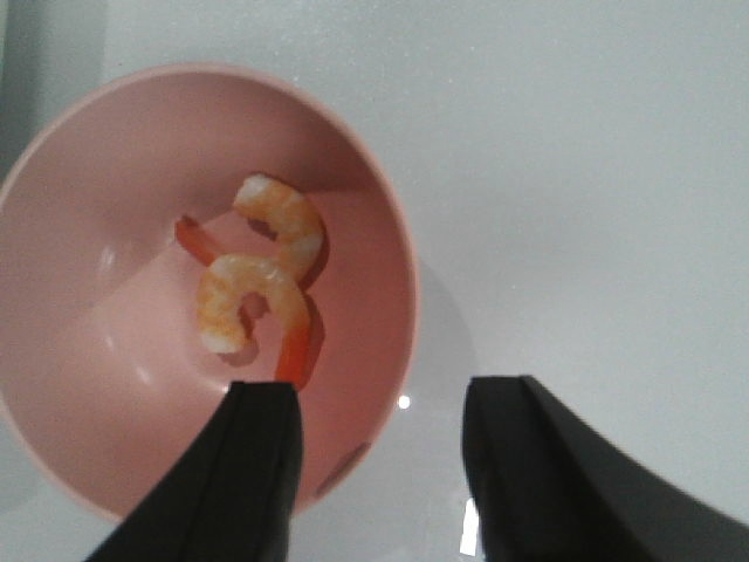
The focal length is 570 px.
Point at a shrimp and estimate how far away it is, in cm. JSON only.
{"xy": [266, 199], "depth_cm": 20.4}
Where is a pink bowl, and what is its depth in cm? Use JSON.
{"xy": [110, 383], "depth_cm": 20.2}
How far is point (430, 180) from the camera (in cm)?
21.7
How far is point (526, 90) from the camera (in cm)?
21.4
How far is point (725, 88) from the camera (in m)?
0.207
